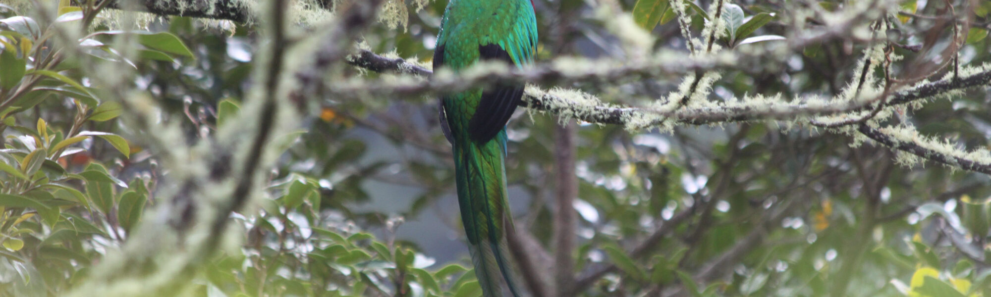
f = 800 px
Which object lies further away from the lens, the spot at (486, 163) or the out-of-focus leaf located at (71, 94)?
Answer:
The spot at (486, 163).
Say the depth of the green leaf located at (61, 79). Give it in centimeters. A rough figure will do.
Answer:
~73 cm.
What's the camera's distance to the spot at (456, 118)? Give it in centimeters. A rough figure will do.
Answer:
~105 cm.
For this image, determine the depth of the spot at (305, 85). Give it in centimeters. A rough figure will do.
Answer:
~38 cm.
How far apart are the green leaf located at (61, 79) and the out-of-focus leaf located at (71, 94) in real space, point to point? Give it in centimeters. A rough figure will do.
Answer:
~7 cm.
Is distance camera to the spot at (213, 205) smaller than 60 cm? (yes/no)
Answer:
Yes.
